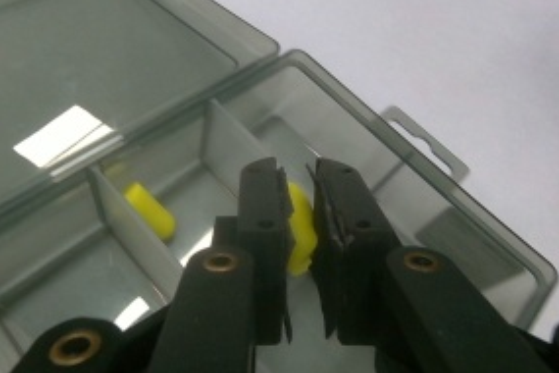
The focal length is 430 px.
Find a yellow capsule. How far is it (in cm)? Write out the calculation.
Position in the image: (161, 216)
Edges: (130, 185), (171, 233)
Apparent size = √((171 − 130)² + (233 − 185)²) = 63 px
Real size ≈ 2.4 cm
Distance from the camera = focal length × real size ÷ apparent size = 430 × 2.4 ÷ 63 = 16.4 cm
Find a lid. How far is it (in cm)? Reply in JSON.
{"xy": [24, 63], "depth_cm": 19.9}
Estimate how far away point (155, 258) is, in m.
0.133
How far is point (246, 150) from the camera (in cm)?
15.6
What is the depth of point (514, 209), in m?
0.212
